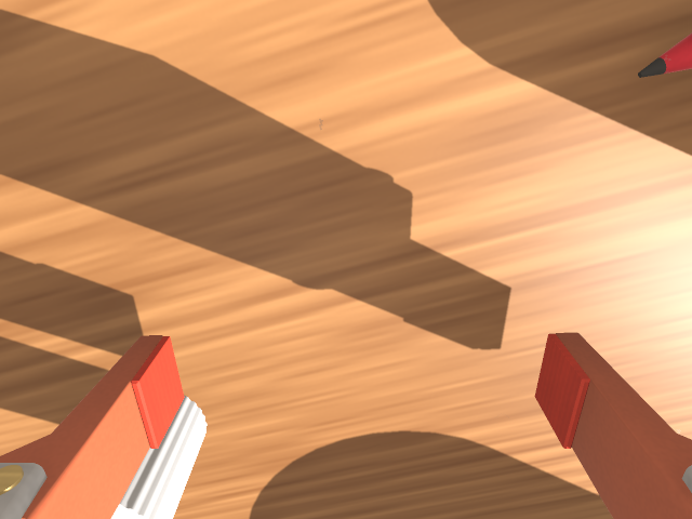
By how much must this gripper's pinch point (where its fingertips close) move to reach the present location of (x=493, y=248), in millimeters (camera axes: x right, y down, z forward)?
(30, -27, -2)

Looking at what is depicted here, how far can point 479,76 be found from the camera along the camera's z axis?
78mm

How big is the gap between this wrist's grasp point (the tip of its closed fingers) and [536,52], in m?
0.073

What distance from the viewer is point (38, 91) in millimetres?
79

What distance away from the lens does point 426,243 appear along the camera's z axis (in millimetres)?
92

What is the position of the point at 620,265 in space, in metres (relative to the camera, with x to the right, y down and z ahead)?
(0.062, 0.001, 0.094)

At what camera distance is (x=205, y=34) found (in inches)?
2.96

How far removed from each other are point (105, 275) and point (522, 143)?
3.76 inches

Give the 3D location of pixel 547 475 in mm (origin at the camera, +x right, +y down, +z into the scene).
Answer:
(60, 64, 123)

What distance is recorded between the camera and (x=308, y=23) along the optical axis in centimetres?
7.4

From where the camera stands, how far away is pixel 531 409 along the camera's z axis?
0.112 meters

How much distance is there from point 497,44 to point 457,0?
0.011m

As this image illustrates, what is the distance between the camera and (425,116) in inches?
3.19

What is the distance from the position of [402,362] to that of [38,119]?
0.313 feet

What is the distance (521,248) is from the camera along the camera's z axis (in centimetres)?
9.3

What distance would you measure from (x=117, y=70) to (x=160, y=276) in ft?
0.142

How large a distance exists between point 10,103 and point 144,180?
1.08 inches

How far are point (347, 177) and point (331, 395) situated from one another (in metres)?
0.059

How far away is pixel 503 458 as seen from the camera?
4.74 inches

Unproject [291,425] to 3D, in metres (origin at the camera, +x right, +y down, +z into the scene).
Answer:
(-0.015, 0.046, 0.115)

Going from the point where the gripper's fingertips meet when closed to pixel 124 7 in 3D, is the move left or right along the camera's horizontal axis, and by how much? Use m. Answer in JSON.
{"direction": "left", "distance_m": 0.042}
